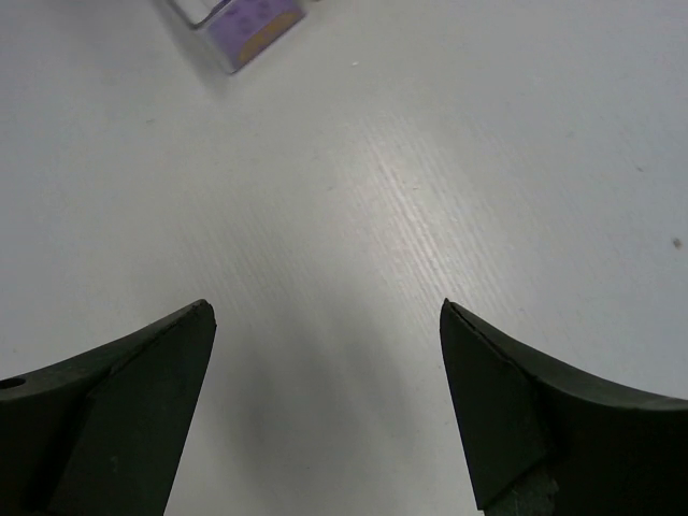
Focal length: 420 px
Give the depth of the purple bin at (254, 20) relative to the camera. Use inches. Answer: 10.7 inches
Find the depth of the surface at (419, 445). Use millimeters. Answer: 284 millimeters
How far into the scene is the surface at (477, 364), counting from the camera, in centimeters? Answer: 11.0 centimeters
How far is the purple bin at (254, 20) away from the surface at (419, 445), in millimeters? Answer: 303 millimeters
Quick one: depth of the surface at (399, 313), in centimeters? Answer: 28.7 centimeters
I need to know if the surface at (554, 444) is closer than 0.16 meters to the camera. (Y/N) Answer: Y
